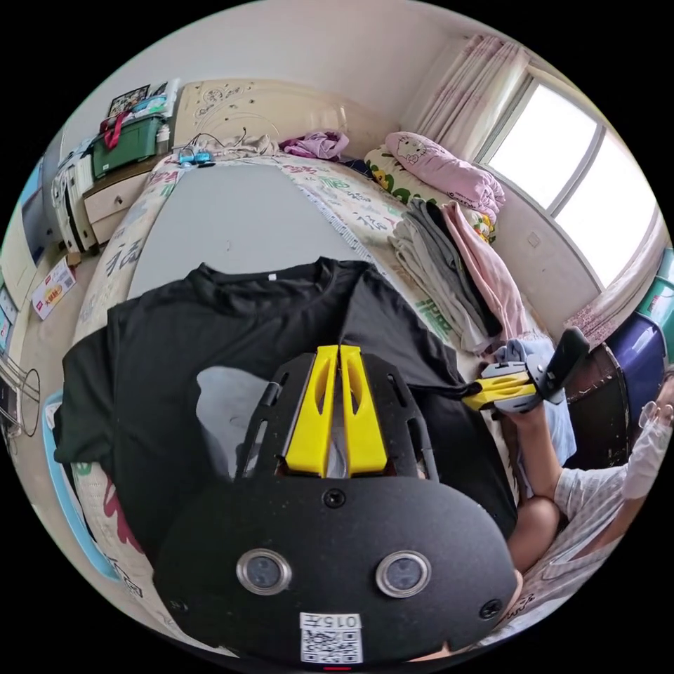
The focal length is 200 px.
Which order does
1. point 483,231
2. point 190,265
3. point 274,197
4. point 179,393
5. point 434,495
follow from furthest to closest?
point 483,231, point 274,197, point 190,265, point 179,393, point 434,495

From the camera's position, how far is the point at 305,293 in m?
0.302

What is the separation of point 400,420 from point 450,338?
389 mm

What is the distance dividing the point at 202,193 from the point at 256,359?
24.08 inches

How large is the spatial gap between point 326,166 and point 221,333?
1331 millimetres

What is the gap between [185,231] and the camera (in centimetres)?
30.6

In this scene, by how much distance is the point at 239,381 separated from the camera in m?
0.207

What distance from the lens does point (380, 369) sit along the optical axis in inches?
3.87

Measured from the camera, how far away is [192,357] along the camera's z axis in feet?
0.649

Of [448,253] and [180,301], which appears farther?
[448,253]

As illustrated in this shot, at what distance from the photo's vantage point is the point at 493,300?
36.5 cm

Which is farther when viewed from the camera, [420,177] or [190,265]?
[420,177]

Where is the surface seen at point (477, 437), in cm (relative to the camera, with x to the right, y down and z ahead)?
(23.3, 16.1, 26.1)

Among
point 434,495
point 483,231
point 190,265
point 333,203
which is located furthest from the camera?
point 483,231

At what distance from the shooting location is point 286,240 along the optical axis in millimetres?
378

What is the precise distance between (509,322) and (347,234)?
0.484 m

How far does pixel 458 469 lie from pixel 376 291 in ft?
1.076

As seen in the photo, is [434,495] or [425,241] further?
[425,241]

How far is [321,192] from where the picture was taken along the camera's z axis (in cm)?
64.3

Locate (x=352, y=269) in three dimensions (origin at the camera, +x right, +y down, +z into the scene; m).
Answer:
(0.024, -0.142, 0.364)

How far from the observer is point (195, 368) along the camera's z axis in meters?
0.194

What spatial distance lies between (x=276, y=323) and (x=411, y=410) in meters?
0.225

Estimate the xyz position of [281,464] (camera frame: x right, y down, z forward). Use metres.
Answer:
(-0.020, 0.043, 0.060)
